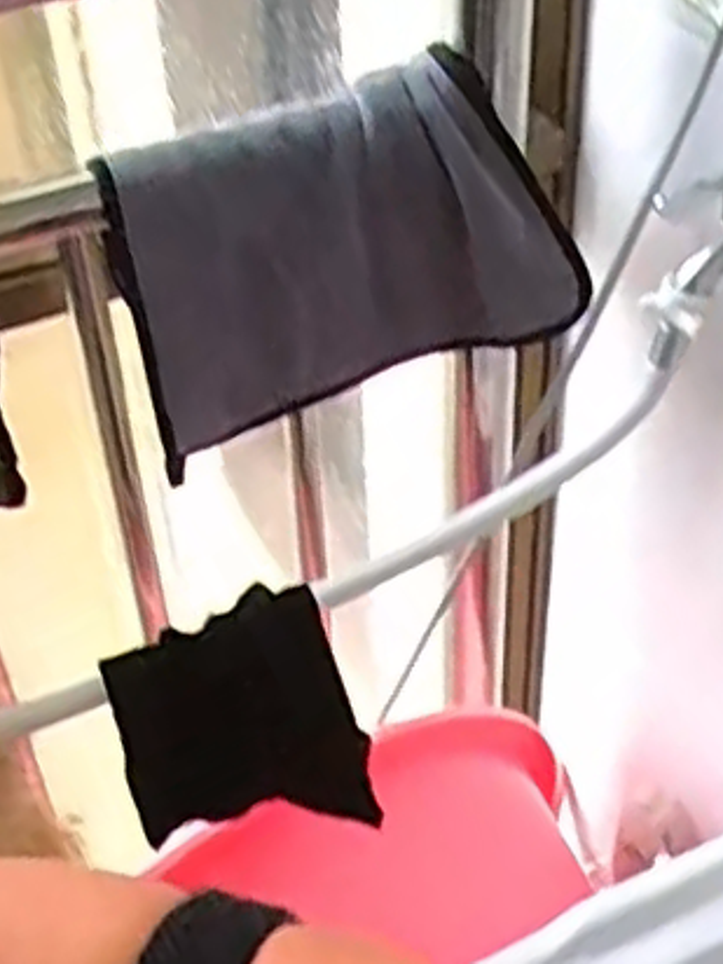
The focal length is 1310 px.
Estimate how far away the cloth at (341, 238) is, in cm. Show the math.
Opposite edges: (145, 371), (569, 232)
Actual size ≈ 25.0 cm
Size in pixels = √((569 - 145)² + (371 - 232)²) = 446 px
Distance from the camera = focal length · actual size / size in pixels = 1310 · 25.0 / 446 = 73.4 cm
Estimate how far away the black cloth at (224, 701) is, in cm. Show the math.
Opposite edges: (303, 584), (364, 824)
Actual size ≈ 13.5 cm
Size in pixels = √((364 - 303)² + (824 - 584)²) = 248 px
Distance from the camera = focal length · actual size / size in pixels = 1310 · 13.5 / 248 = 71.3 cm
